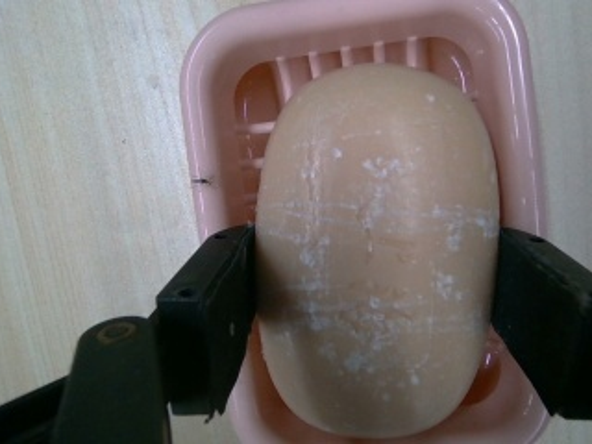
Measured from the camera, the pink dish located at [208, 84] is 100 mm away.
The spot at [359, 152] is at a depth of 74 mm.
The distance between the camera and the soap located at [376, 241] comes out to 74 mm.
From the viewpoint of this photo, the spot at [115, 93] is 141 mm away.
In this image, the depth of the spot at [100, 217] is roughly 145 mm.
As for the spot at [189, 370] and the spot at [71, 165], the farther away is the spot at [71, 165].
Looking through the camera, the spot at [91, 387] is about 56 mm away.
